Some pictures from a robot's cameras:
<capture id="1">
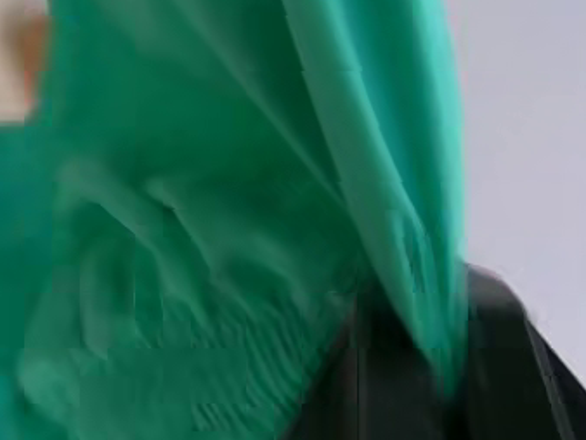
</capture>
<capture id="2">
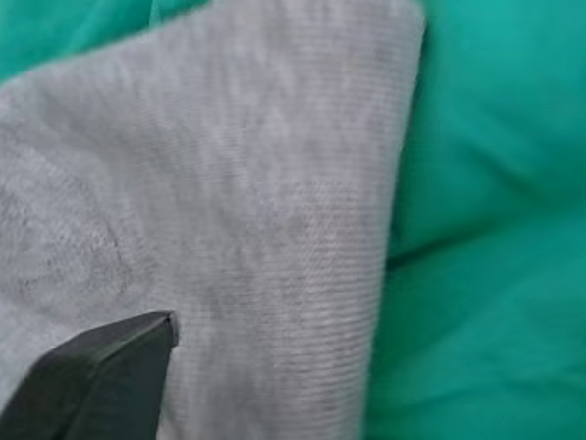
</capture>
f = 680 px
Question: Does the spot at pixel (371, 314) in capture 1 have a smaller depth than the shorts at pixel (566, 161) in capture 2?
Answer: yep

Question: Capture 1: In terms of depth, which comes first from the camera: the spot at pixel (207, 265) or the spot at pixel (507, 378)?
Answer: the spot at pixel (507, 378)

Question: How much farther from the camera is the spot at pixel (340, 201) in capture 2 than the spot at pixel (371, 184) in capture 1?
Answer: 3.6 cm

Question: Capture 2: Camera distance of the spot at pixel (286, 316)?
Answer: approx. 10.4 cm

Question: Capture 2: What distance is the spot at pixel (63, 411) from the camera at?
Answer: approx. 6.8 cm

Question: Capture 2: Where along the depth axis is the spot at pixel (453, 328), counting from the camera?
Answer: approx. 10.7 cm

